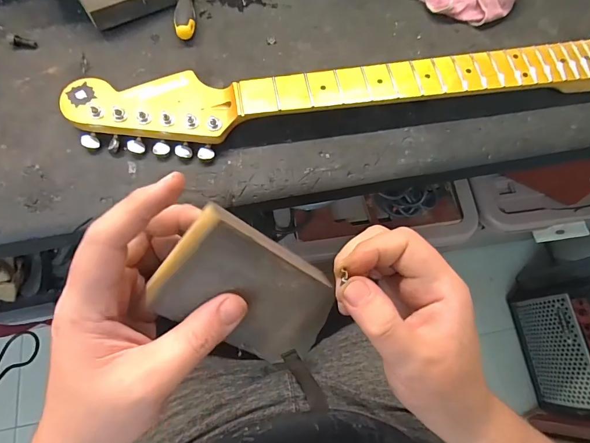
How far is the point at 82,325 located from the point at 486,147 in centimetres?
41.4

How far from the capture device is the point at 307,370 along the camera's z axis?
1.628 feet

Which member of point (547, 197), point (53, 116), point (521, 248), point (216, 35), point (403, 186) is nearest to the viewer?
point (53, 116)

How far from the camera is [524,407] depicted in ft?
3.419

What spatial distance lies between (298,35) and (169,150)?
218mm

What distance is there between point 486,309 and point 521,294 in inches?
4.85

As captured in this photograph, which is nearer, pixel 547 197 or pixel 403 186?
pixel 403 186

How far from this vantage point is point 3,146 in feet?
1.221

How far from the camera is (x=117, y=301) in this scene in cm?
19.7

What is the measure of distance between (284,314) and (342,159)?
0.199 m

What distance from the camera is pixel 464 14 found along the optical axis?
0.448m

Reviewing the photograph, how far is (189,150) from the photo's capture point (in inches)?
14.79

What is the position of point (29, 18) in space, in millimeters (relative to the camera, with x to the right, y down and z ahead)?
(-322, -245, 431)

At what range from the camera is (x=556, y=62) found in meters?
0.402

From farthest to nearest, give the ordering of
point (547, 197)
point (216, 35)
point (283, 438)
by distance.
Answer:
point (547, 197) → point (216, 35) → point (283, 438)

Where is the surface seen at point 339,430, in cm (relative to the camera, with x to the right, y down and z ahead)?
(4.4, 20.7, 35.3)

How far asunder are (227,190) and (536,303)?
99.6 cm

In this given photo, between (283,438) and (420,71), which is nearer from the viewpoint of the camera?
(283,438)

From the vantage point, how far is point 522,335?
105.2 centimetres

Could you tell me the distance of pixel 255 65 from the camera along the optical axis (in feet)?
1.370

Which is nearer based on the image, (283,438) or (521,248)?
(283,438)

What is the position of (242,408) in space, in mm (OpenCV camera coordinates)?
(-66, 235, 446)

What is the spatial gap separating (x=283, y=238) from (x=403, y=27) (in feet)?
1.416
